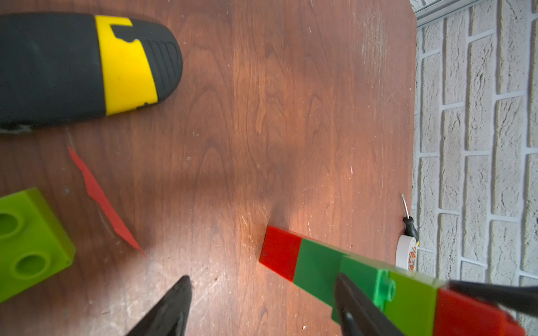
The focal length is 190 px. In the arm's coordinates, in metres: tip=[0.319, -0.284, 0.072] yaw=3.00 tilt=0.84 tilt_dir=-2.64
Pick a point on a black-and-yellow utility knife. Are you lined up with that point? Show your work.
Black-and-yellow utility knife: at (85, 65)
Going straight down, the gripper lands at: (213, 247)
Error right in the image ≈ -0.067 m
Error up in the image ≈ 0.093 m
Image right, in the arm's axes = (cos(yaw), sin(yaw)) = (cos(3.00), sin(3.00)) = (-0.990, 0.141)
Image up, in the arm's axes = (-sin(yaw), cos(yaw)) = (-0.141, -0.990)
Move = error right × image right + error up × image up = -0.067 × (-0.990, 0.141) + 0.093 × (-0.141, -0.990) = (0.053, -0.102) m
Goal = tip + move = (0.319, -0.284) + (0.053, -0.102) = (0.372, -0.386) m
Distance to move = √(0.053² + (-0.102)²) = 0.115 m
Lined up (within 0.02 m)? 0.115 ≥ 0.02, so no
